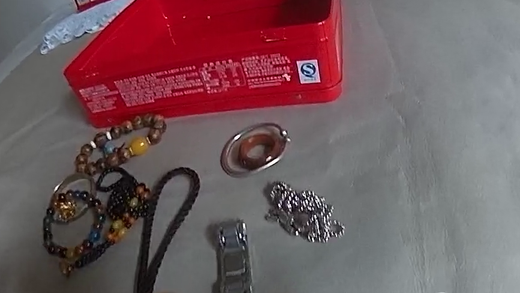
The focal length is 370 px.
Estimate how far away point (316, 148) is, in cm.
25.1
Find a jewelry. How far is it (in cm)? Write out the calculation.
Location: (303, 214)
Endpoints: (296, 236), (312, 192)
Span in the image = sqrt((312 - 296)^2 + (236 - 192)^2) = 47 px
Physical span: about 2.9 cm
Distance = focal length * physical span / span in the image = 370 * 2.9 / 47 = 22.8 cm
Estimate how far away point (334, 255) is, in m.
0.197
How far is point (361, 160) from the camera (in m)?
0.237
